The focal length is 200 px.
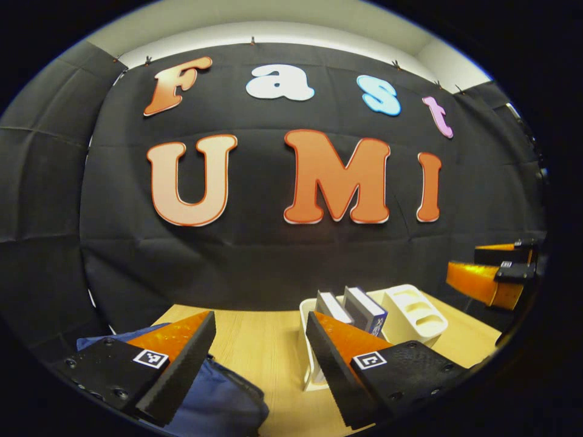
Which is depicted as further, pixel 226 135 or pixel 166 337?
pixel 226 135

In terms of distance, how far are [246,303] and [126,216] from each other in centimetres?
59.3

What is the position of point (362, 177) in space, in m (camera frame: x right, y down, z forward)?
(0.237, -0.152, 0.601)

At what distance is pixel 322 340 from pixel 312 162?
554 mm

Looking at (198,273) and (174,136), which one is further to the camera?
(198,273)

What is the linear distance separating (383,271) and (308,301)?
1.274ft

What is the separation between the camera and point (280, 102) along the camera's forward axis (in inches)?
21.23

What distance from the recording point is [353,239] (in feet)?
2.101

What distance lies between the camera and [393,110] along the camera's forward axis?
0.579 metres

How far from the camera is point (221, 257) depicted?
607 mm

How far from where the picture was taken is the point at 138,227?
531 mm

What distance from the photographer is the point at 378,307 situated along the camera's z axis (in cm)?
31.3

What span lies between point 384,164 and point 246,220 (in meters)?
0.522

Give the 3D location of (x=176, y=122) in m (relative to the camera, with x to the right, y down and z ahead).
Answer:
(-0.378, -0.385, 0.505)

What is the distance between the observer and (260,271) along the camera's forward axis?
0.634 meters

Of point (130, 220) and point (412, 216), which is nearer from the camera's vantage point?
point (130, 220)

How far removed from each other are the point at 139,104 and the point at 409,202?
3.716 ft

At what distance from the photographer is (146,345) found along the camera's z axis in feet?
0.191

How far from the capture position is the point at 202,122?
518mm

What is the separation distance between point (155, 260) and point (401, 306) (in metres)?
0.820

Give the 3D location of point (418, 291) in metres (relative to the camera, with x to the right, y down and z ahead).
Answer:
(0.397, 0.239, 0.455)
